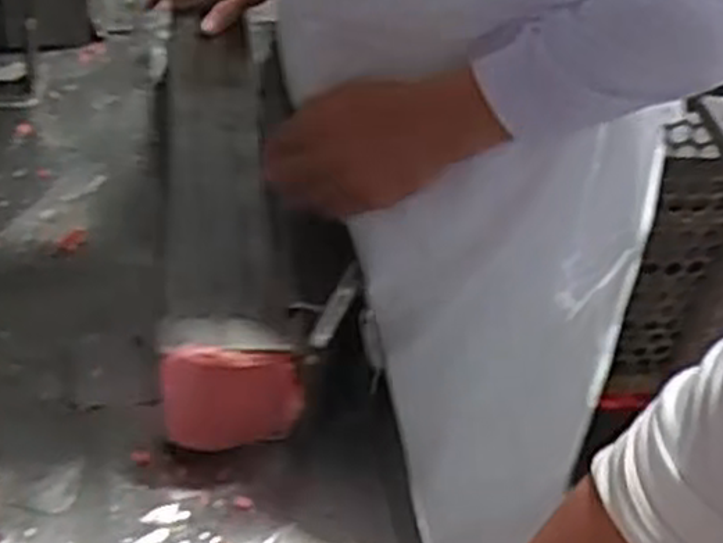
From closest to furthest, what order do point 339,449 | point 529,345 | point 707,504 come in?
1. point 707,504
2. point 339,449
3. point 529,345

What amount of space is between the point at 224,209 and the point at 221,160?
4.3 cm

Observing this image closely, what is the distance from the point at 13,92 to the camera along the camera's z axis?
1.087m

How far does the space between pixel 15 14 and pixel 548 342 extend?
2.175 ft

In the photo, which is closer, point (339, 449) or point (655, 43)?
point (655, 43)

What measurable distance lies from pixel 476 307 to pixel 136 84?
0.499m

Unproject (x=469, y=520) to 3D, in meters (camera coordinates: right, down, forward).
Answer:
(0.099, 0.229, 0.974)

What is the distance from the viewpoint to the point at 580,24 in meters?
0.689

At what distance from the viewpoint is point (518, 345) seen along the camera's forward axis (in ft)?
2.980

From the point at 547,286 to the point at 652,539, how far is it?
480 millimetres

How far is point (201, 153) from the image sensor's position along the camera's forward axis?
35.37 inches

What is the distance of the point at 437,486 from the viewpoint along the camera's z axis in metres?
0.956

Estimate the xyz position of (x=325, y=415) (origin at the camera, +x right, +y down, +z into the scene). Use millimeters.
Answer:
(-27, 106, 771)

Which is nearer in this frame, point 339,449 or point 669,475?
point 669,475

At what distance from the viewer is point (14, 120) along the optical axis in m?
1.062

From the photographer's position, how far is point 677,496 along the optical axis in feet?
1.312

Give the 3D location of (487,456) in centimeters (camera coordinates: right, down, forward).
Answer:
(11.2, 16.5, 95.1)

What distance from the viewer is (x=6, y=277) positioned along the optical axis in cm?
89.8

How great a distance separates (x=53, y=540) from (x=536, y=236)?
0.440 metres

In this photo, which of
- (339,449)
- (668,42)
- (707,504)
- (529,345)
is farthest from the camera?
(529,345)

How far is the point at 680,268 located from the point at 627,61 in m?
0.892

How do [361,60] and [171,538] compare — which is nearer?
[171,538]

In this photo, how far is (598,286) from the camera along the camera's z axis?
885 mm
